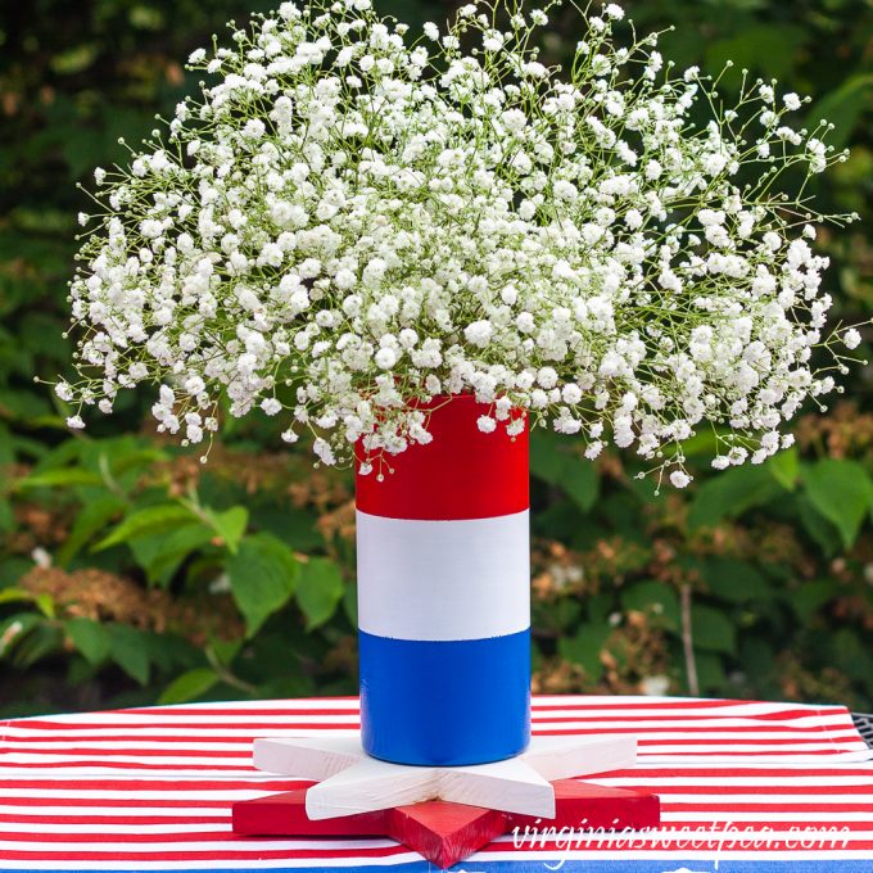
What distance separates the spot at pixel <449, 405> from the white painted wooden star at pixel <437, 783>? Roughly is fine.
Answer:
21 centimeters
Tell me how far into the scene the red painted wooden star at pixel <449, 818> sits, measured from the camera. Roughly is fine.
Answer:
111 centimeters
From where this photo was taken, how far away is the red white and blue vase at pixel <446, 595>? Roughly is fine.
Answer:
112 centimeters
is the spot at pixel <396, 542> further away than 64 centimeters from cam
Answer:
yes
